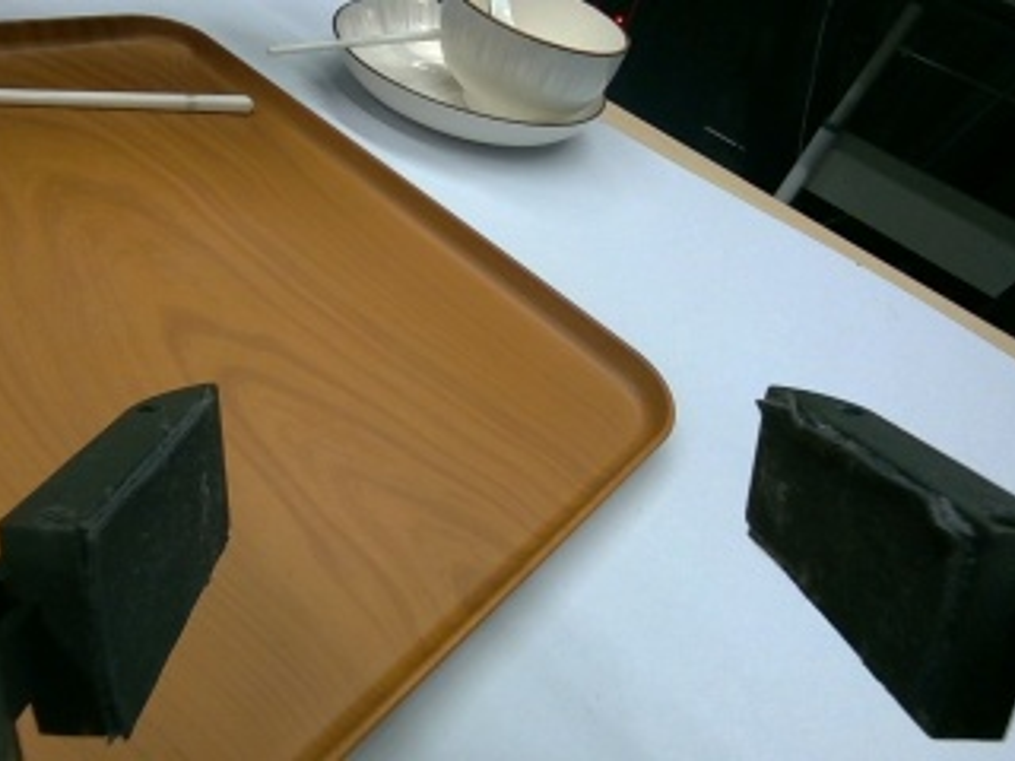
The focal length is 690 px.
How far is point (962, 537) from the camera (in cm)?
6.6
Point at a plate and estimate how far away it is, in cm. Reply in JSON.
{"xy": [413, 93], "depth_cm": 38.4}
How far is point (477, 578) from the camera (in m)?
0.208
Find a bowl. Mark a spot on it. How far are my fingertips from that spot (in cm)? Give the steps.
Where the fingertips would meet: at (484, 420), depth ≈ 11.2 cm
Bowl: at (537, 65), depth ≈ 37.9 cm
Forward = object depth - fingertip depth = 37.9 - 11.2 = 26.7 cm
Right of the fingertips ≈ 5.0 cm
Down from the fingertips ≈ -18.0 cm
Straight-line distance = √(forward² + right² + down²) = √(26.7² + 5.0² + (-18.0)²) = 32.6 cm
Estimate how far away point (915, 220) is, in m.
1.257
